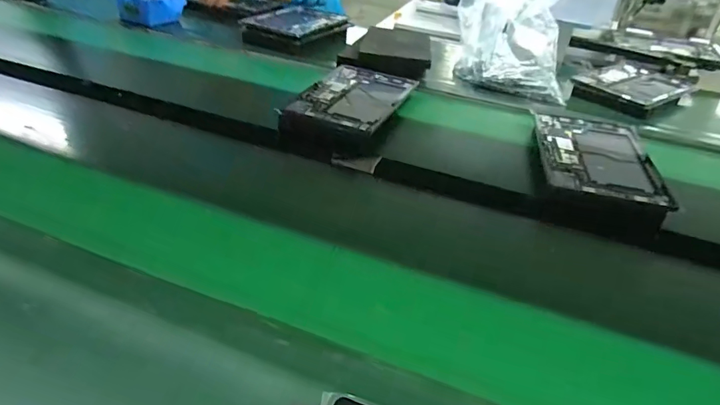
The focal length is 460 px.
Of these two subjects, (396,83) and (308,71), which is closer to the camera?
(396,83)

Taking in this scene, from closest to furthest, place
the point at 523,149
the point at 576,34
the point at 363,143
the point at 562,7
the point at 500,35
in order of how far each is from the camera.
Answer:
1. the point at 363,143
2. the point at 523,149
3. the point at 500,35
4. the point at 562,7
5. the point at 576,34

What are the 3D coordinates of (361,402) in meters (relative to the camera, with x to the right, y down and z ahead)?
(0.001, 0.148, 0.340)

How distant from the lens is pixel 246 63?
139.2cm

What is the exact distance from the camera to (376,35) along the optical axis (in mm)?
1078

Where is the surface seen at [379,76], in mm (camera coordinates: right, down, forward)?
(40, -254, 918)

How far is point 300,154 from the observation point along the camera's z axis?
2.454 feet

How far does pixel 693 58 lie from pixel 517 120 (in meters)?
0.62

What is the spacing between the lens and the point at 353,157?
27.50 inches

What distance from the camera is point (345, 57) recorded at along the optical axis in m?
0.95

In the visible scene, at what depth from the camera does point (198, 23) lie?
127.3 centimetres

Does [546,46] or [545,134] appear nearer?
[545,134]

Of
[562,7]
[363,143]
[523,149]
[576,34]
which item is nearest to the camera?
[363,143]

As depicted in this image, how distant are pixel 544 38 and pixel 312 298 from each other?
757 millimetres

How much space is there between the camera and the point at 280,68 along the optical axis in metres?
1.42

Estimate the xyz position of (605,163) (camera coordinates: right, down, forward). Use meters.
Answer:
(0.387, -0.062, 0.729)

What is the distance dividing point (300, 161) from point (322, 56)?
55.3 cm

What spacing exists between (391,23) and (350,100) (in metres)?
0.79

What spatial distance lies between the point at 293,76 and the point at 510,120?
79.5 centimetres

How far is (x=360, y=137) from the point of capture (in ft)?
2.33

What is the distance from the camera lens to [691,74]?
3.789 feet

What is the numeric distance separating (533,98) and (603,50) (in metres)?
0.57
